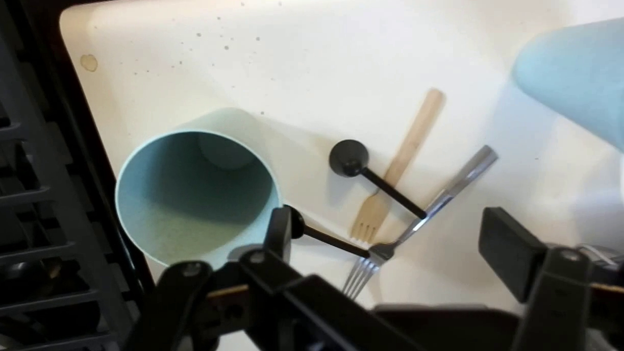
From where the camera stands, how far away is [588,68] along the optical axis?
230 millimetres

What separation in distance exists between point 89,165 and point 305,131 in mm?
190

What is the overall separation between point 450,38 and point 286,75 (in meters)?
0.135

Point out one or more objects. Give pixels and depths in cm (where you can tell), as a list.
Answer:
- wooden fork (410, 140): 33.3 cm
- metal fork (446, 194): 35.0 cm
- cup (197, 196)

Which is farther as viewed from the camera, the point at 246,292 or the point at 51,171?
the point at 51,171

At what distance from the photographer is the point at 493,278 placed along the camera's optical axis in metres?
0.399

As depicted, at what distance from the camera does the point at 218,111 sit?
0.313 meters

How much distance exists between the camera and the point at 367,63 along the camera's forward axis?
0.306 metres

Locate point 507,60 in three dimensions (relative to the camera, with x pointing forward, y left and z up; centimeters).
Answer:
(31.0, -16.3, 9.6)

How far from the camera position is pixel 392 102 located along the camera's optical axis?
0.319 metres

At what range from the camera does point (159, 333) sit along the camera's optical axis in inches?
3.34

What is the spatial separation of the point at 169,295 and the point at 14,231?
0.350 m

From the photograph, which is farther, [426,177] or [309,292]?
[426,177]

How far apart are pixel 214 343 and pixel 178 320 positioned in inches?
1.20

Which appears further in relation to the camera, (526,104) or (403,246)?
(403,246)

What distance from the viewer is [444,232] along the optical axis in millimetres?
372

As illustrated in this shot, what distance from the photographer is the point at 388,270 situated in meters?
0.386

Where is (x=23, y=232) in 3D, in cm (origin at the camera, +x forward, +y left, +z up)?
(35.2, 26.8, -5.3)
